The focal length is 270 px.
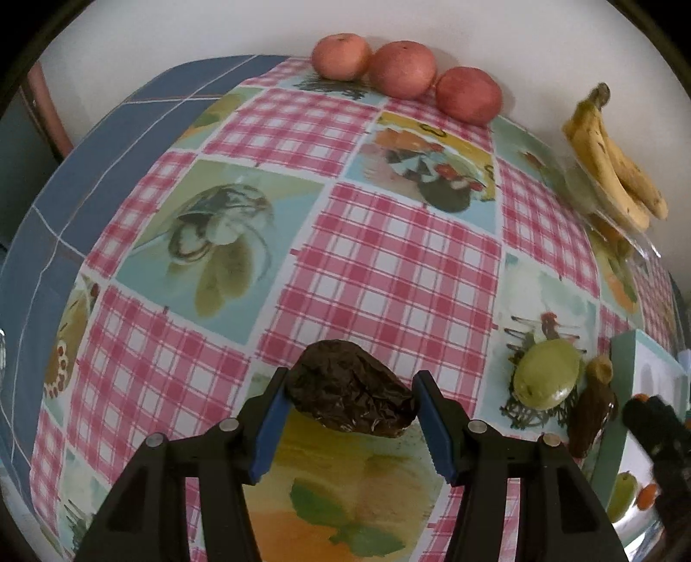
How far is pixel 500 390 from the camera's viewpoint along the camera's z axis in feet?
0.435

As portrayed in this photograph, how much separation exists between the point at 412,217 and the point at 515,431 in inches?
5.92

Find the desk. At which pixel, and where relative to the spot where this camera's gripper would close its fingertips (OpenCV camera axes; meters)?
[380,260], offset (0.018, -0.060, 0.020)

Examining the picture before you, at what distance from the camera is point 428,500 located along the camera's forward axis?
0.109 meters

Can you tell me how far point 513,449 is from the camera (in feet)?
0.200

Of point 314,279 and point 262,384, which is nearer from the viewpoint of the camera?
point 262,384

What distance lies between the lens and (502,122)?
24.5cm

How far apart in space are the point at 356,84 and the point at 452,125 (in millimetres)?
122

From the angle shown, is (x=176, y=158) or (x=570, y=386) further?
(x=176, y=158)

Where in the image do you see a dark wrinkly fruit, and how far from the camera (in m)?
[350, 396], 0.093 m

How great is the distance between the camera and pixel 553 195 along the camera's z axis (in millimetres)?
205

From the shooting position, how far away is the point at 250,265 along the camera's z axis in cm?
14.1

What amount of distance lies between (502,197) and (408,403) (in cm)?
18.3

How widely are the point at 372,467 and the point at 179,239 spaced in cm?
17.4

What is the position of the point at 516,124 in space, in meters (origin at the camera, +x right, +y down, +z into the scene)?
(0.230, -0.248, 0.251)

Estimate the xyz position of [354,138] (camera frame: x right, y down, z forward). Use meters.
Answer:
(0.004, -0.132, 0.182)

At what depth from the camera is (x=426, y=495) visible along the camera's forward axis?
0.360 ft

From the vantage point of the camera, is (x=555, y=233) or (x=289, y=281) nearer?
(x=289, y=281)

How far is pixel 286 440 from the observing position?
4.48 inches
